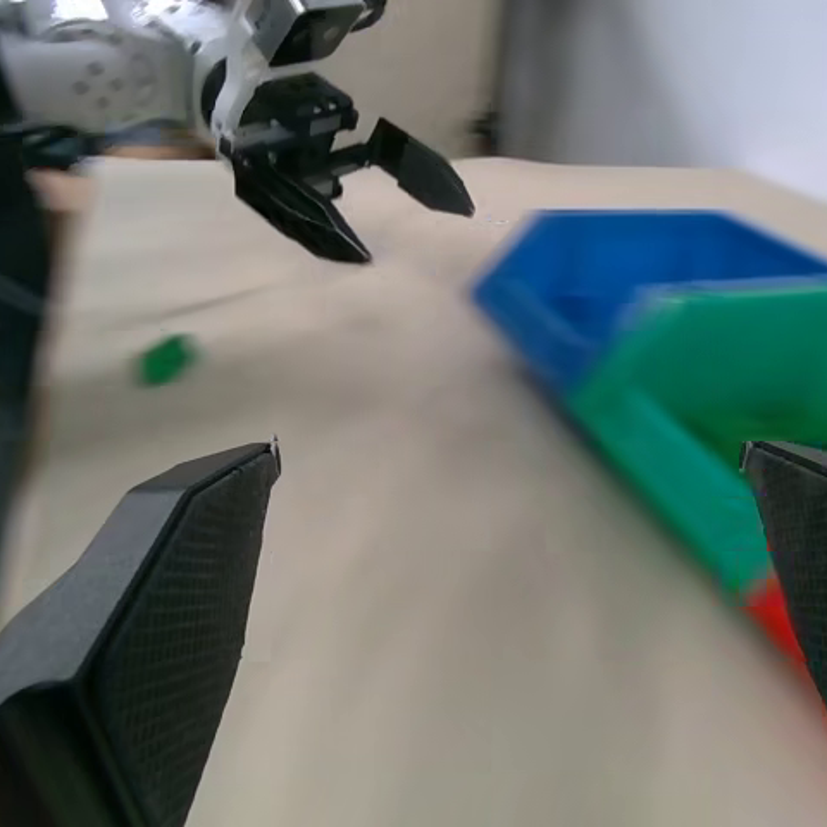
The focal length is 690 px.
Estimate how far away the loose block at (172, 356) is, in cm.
33.0
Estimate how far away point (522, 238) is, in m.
0.381
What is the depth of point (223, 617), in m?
0.079
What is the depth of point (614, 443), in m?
0.280
